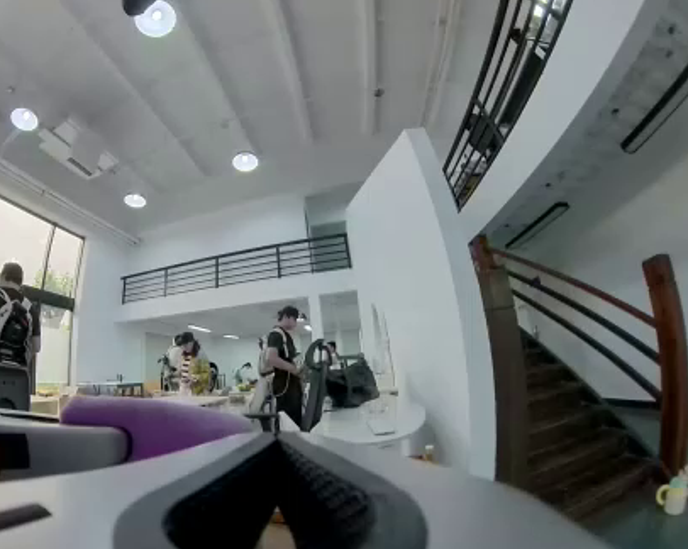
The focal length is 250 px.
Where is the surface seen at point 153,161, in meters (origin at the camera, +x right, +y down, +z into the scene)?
(-3.978, -2.648, 4.461)

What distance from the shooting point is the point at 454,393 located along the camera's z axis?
93.7cm

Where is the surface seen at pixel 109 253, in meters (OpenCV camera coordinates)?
(-5.672, -0.719, 4.682)

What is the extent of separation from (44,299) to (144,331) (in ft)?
8.893

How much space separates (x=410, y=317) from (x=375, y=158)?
16.708 feet

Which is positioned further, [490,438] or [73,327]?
[73,327]

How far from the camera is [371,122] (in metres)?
5.255

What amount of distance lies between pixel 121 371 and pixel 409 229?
6.706 metres

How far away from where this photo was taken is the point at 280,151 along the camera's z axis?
18.260 ft

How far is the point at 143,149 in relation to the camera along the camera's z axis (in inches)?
162.42

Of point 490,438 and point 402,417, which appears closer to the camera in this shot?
point 490,438

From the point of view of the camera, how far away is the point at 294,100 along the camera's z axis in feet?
14.585

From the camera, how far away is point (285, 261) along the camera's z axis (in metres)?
5.291

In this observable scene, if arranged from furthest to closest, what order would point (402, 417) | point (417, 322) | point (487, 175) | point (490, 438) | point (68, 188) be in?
point (68, 188)
point (487, 175)
point (417, 322)
point (402, 417)
point (490, 438)

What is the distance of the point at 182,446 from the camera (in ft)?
0.337

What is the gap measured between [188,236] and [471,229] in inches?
226.33

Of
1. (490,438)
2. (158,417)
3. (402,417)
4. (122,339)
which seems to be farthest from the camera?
(122,339)

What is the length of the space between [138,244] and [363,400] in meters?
6.993

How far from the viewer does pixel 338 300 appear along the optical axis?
5.342 metres

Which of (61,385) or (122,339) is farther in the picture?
(122,339)

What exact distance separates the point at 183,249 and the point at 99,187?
8.901ft

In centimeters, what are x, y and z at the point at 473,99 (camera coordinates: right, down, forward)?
(155.6, -199.3, 268.8)

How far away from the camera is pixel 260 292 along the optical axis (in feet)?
16.436
